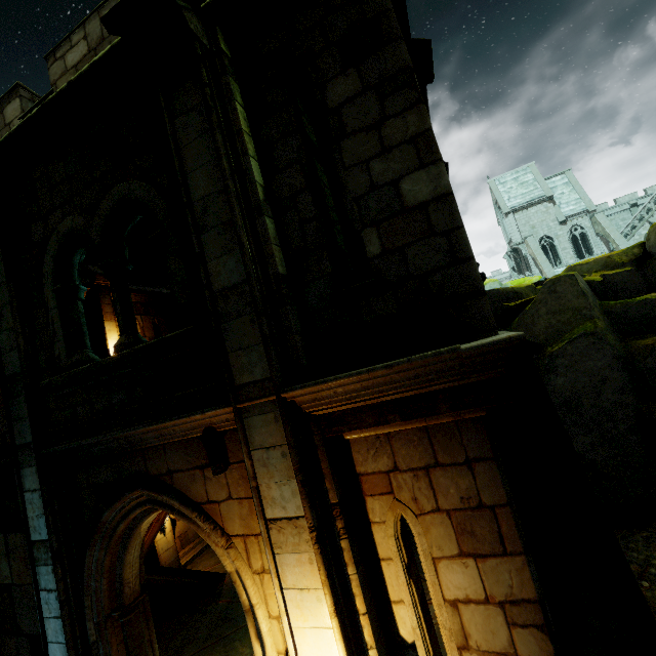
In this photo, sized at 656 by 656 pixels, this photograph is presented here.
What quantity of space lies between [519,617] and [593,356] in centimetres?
750

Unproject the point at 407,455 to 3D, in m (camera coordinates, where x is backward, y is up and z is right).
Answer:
(-3.07, -1.19, 0.74)

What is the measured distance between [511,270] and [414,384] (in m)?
55.2

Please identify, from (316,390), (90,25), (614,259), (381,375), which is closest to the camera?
(381,375)

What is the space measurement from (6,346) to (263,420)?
427 centimetres

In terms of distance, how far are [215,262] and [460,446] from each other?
2918 millimetres

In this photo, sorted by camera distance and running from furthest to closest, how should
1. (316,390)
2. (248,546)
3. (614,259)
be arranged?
(614,259) > (248,546) > (316,390)

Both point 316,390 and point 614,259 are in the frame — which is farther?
point 614,259

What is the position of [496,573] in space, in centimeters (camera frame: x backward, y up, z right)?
(-279, -209, 144)

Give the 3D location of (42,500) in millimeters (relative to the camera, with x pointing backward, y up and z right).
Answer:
(-4285, -2256, -3729)

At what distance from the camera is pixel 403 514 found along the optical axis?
3.07 meters

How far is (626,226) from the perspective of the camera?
122 feet

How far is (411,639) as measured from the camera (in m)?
3.04

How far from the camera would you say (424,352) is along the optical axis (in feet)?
9.69

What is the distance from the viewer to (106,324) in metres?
11.7

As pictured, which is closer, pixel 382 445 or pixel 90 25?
pixel 382 445

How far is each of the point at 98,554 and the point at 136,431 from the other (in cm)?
195

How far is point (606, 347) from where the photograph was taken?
26.3 ft

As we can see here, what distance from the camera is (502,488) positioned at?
2.78 metres

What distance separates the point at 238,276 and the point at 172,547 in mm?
11822

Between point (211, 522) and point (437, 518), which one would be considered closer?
point (437, 518)

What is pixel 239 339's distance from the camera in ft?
10.6

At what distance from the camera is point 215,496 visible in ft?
11.7
